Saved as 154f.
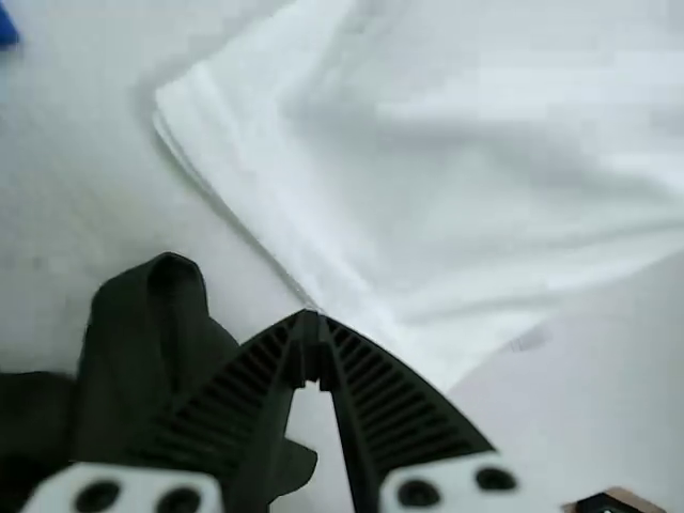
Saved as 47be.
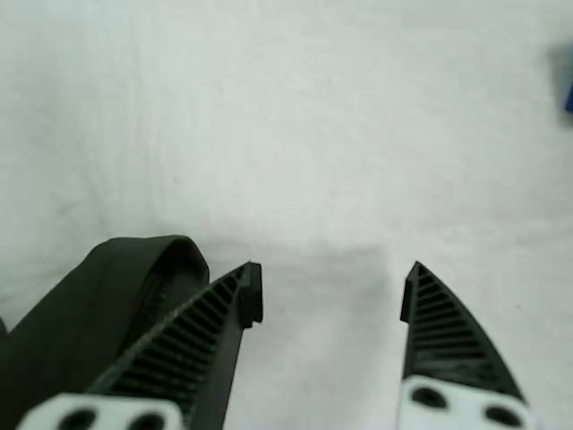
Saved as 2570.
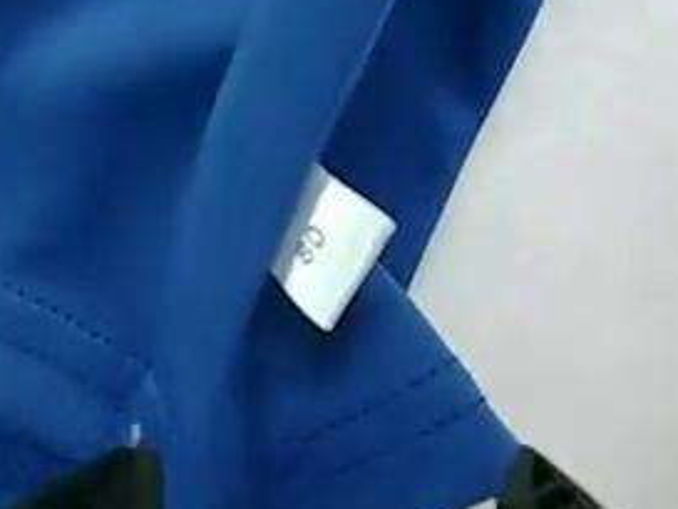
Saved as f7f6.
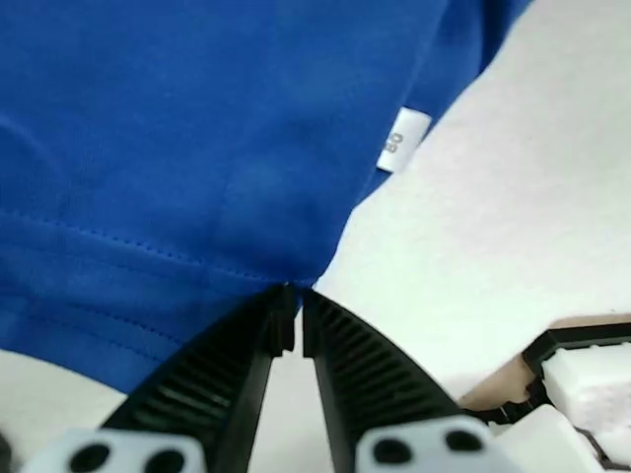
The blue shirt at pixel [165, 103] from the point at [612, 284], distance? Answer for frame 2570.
About 3.2 in, straight-line.

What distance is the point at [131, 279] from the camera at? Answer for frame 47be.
4.6 in or so.

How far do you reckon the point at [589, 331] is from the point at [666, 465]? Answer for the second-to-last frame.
Close to 1.2 in.

